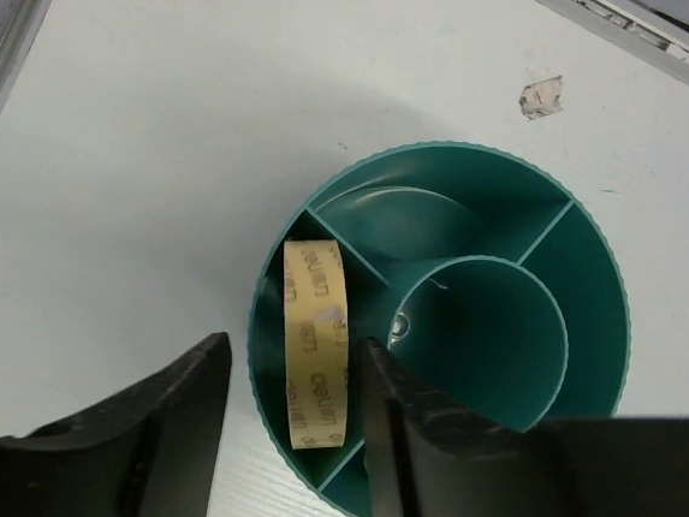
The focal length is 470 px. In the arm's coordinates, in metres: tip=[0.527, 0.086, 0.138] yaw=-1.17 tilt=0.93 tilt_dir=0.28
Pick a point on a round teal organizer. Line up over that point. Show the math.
Round teal organizer: at (482, 275)
Where the gripper would land: (292, 346)
Gap right in the image ≈ 0.072 m
Gap up in the image ≈ 0.024 m
Image right, in the arm's axes = (cos(yaw), sin(yaw)) = (cos(-1.17), sin(-1.17)) = (0.390, -0.921)
Image up, in the arm's axes = (-sin(yaw), cos(yaw)) = (0.921, 0.390)
Move = gap right × image right + gap up × image up = 0.072 × (0.390, -0.921) + 0.024 × (0.921, 0.390) = (0.050, -0.057) m
New position = tip + move = (0.527, 0.086) + (0.050, -0.057) = (0.577, 0.029) m
Distance to move = √(0.050² + (-0.057)²) = 0.076 m
Lined up before moving (within 0.02 m)? 0.076 ≥ 0.02, so no
